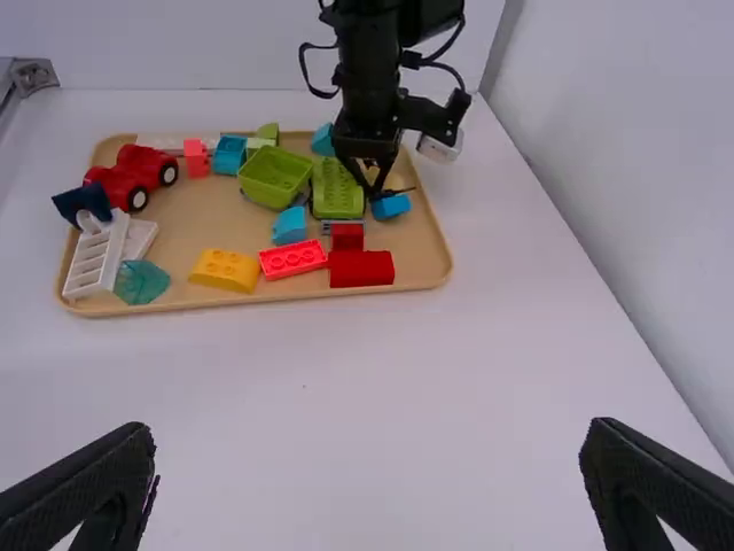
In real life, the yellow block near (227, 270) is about 2.2 inches long.
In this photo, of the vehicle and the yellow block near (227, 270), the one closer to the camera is the yellow block.
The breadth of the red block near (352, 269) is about 1.4 inches.
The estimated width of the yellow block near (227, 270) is 1.4 inches.
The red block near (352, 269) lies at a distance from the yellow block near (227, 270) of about 4.6 inches.
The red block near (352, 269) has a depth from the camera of 17.3 inches.
